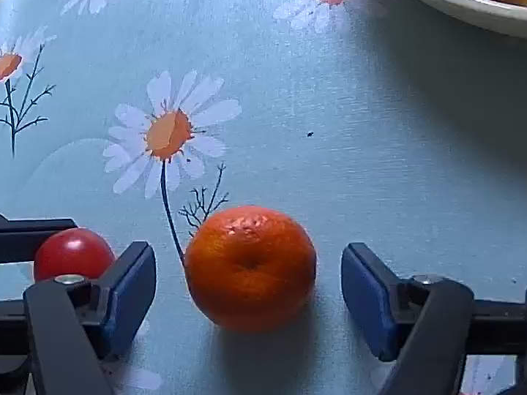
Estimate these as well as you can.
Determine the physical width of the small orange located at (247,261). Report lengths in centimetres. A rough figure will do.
4 cm.

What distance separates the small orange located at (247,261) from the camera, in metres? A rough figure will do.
0.14 m.

